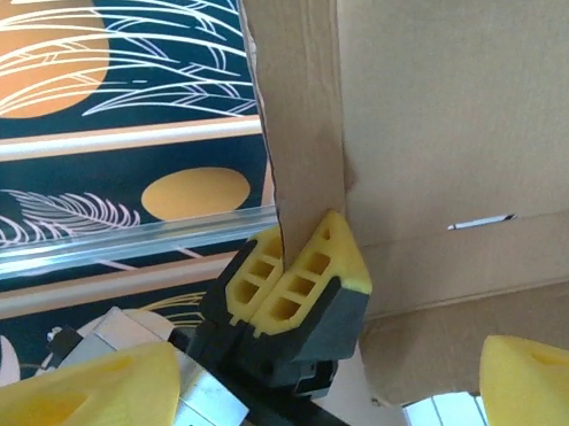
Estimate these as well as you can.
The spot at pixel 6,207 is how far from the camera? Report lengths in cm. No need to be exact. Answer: 69 cm.
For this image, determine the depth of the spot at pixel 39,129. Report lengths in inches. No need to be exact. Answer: 22 in.
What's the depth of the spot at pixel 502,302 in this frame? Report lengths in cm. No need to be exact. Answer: 27 cm.
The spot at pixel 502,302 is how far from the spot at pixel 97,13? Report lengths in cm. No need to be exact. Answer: 45 cm.
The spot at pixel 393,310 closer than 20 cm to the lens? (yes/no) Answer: No.
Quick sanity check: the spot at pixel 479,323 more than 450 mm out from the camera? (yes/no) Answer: No.
